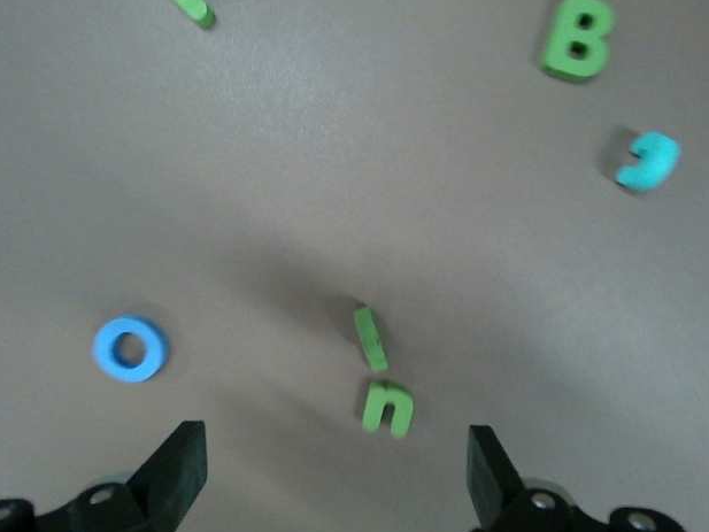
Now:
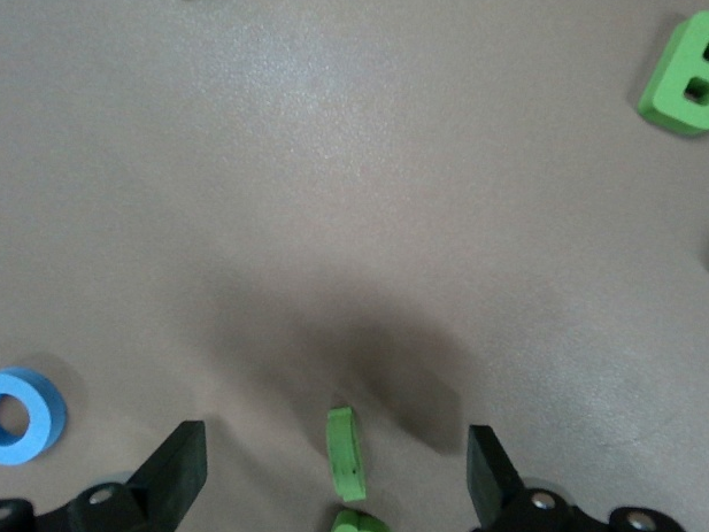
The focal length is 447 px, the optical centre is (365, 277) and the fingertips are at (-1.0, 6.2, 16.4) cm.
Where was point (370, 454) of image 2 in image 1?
[387, 338]
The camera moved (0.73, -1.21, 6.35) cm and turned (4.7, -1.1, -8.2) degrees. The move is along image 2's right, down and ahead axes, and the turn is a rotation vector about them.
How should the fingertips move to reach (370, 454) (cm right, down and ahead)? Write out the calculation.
Match in image 1: (387, 338)
Lens distortion: small
Without the rotation = (387, 338) rotated by (-4.7, 1.1, 8.2) degrees = (384, 379)
Shift in y = 379 - 454 = -75 px
Pixels from centre = 379 - 277 = 102 px
Depth = (focal length * move down - pixels from centre * move ahead) / shift = (447 * (-1.21) - 102 * 6.35) / (-75) = (-540.87 - 647.7) / (-75) = -1188.57 / (-75) = 15.8 cm
Right of the camera = (x - centre x) * depth / focal length = (370 - 365) * 15.8 / 447 = 0.2 cm
Down from the camera = (y - centre y) * depth / focal length = (454 - 277) * 15.8 / 447 = 6.3 cm
From the fingertips = (right, down, depth) - fingertips = (0.2, 6.3, 15.8) - (-1.0, 6.2, 16.4) = (1.2, 0.1, -0.6) cm
Between the fingers? yes
